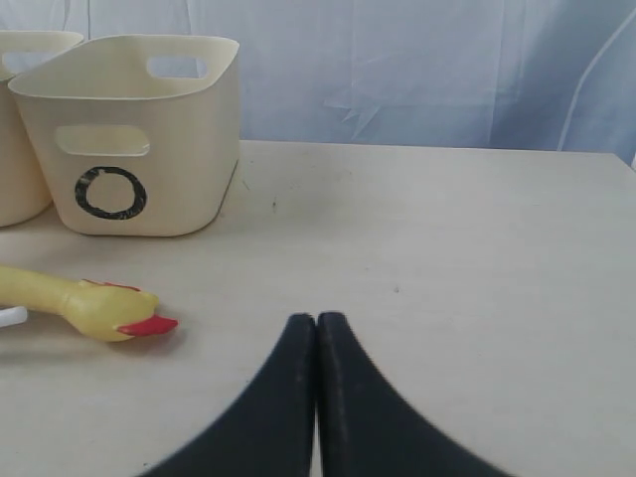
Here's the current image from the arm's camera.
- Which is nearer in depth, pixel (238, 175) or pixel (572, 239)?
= pixel (572, 239)
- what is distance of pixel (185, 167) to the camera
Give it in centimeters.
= 44.6
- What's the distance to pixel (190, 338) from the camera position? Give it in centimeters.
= 37.5
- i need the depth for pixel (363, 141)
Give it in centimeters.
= 81.4
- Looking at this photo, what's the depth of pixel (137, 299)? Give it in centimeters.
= 36.8
